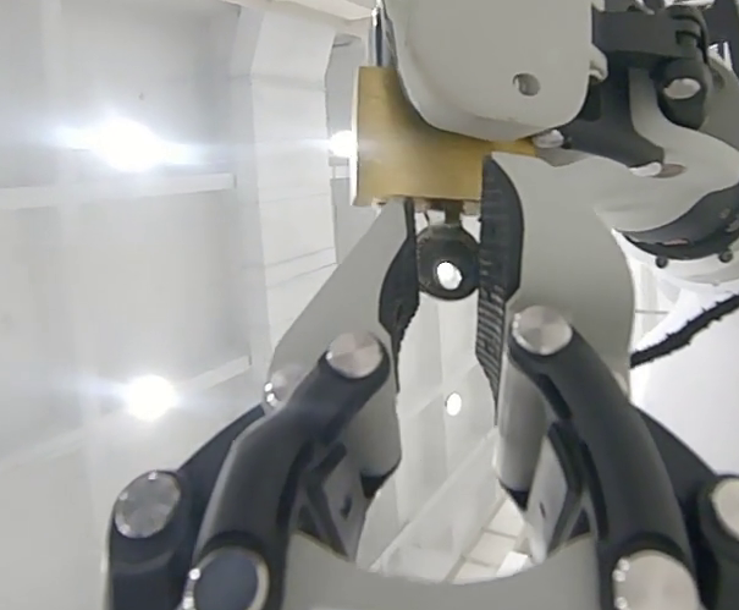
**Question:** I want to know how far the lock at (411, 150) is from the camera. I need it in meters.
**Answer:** 0.13

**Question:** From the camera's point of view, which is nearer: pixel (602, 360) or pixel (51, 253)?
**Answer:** pixel (602, 360)

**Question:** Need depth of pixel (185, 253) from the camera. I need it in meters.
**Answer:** 3.79

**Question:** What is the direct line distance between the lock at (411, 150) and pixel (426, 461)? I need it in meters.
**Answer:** 5.63

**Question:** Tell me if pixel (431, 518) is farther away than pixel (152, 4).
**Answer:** yes

